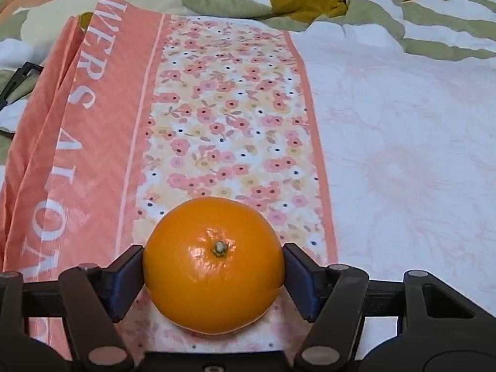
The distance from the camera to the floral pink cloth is 22.7 centimetres.
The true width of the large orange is 5.5 centimetres.
